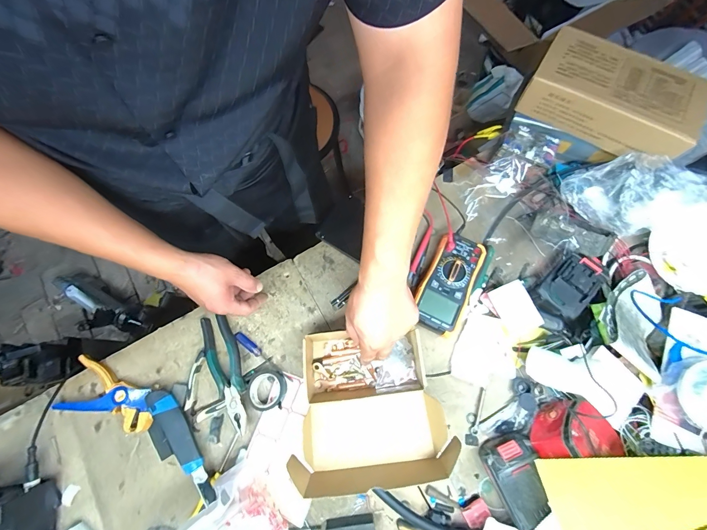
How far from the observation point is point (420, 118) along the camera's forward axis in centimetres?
29.1

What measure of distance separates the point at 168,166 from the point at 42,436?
0.54m

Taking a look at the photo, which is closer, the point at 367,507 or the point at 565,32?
the point at 367,507

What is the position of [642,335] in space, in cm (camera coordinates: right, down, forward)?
(45.8, 11.2, 50.6)

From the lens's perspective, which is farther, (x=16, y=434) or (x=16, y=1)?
(x=16, y=434)

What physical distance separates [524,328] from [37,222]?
655mm

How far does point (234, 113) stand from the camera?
30.7 cm

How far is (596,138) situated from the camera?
1.796 feet

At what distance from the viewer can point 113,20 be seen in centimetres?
19.8

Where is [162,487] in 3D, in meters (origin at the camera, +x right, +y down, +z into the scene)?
(-0.302, 0.352, 0.504)

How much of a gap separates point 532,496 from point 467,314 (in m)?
0.27

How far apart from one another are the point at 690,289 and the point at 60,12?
2.746ft

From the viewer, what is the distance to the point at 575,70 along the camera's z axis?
0.53m

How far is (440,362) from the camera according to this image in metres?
0.55

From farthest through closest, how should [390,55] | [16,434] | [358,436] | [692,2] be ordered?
1. [692,2]
2. [16,434]
3. [358,436]
4. [390,55]

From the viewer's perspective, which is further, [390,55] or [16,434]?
[16,434]

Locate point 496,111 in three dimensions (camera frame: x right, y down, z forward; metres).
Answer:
(0.546, -0.586, 1.218)

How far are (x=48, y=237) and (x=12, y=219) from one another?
0.102ft

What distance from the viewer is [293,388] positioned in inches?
21.02

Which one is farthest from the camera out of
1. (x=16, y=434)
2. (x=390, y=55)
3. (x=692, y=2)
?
(x=692, y=2)

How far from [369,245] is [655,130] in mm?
497

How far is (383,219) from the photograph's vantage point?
14.07 inches

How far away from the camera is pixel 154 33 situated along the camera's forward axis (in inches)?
8.34
